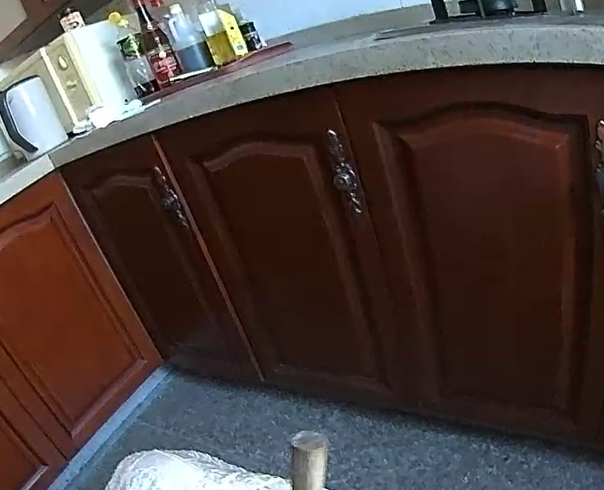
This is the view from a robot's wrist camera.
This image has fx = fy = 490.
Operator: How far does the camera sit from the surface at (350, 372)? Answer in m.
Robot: 1.044
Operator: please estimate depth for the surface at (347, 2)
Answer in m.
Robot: 1.170
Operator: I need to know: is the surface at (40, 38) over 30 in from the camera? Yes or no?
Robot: Yes.
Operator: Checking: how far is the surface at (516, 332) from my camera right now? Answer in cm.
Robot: 76.9
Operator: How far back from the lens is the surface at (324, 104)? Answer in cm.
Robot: 74.1
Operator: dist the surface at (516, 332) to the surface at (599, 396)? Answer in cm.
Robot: 20.0
